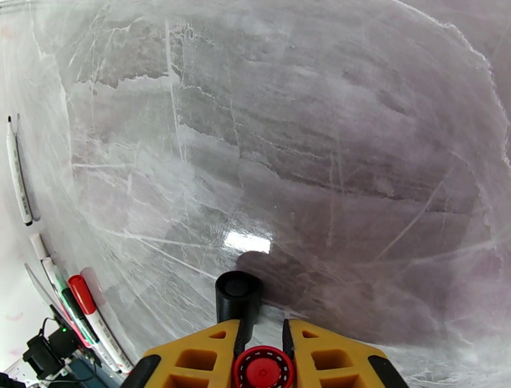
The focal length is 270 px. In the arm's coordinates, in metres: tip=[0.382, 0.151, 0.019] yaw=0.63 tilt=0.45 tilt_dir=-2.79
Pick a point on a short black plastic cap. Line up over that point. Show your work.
Short black plastic cap: at (238, 295)
Where the gripper would land: (279, 312)
Offset right in the image ~ -0.011 m
Offset up in the image ~ 0.013 m
Image right, in the arm's axes = (cos(yaw), sin(yaw)) = (cos(0.63), sin(0.63)) = (0.808, 0.589)
Image up, in the arm's axes = (-sin(yaw), cos(yaw)) = (-0.589, 0.808)
Move = offset right * image right + offset up * image up = -0.011 * (0.808, 0.589) + 0.013 * (-0.589, 0.808) = (-0.017, 0.004) m
New position = tip + move = (0.382, 0.151) + (-0.017, 0.004) = (0.365, 0.155) m
Distance to move = sqrt((-0.017)**2 + 0.004**2) = 0.017 m
Lined up before the move (within 0.02 m)? 0.017 < 0.02, so yes
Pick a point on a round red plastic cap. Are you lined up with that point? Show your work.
Round red plastic cap: at (262, 369)
Where the gripper would land: (279, 312)
Offset right in the image ~ 0.009 m, ignoring height (the point only appears left of the landing spot because of the viewpoint)
Offset up in the image ~ 0.011 m, ignoring height (the point only appears below the landing spot because of the viewpoint)
Image right, in the arm's axes = (cos(yaw), sin(yaw)) = (cos(0.63), sin(0.63)) = (0.808, 0.589)
Image up, in the arm's axes = (-sin(yaw), cos(yaw)) = (-0.589, 0.808)
Move = offset right * image right + offset up * image up = 0.009 * (0.808, 0.589) + 0.011 * (-0.589, 0.808) = (0.001, 0.014) m
New position = tip + move = (0.382, 0.151) + (0.001, 0.014) = (0.383, 0.165) m
Distance to move = sqrt(0.001**2 + 0.014**2) = 0.014 m
Lined up (within 0.02 m)? 0.014 < 0.02, so yes
